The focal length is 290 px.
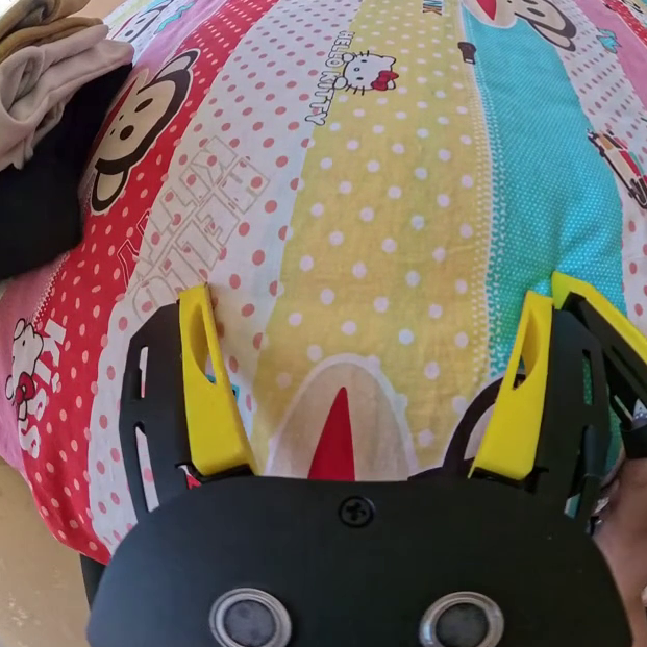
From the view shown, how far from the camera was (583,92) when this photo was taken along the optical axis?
0.124 m

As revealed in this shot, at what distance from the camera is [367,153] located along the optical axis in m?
0.134

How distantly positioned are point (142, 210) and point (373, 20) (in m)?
0.238

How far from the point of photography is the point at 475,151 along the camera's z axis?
124 millimetres

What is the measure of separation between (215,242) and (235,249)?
1.4 centimetres

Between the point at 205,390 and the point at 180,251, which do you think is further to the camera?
the point at 180,251

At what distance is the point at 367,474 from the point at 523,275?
11.0 cm

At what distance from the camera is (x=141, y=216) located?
15.8 centimetres

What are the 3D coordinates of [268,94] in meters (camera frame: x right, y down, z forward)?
(-0.042, -0.147, 0.155)

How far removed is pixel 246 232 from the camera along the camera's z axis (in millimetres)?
138

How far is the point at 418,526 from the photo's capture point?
4.7 centimetres

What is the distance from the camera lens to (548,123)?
0.400 ft

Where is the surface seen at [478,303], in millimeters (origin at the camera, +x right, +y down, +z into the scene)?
(66, -7, 113)

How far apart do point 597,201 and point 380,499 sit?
0.187 meters

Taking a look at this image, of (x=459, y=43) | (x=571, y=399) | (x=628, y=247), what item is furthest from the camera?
(x=459, y=43)

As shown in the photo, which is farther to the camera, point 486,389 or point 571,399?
point 486,389

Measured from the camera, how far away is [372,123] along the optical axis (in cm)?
13.7

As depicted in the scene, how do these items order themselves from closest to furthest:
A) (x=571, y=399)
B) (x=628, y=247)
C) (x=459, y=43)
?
(x=571, y=399), (x=628, y=247), (x=459, y=43)

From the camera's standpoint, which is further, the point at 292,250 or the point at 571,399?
the point at 292,250

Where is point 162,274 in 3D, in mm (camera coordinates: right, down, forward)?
(-87, -23, 145)

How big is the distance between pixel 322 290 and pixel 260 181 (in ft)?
0.230

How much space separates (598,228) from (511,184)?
0.194 feet

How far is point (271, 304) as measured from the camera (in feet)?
0.423
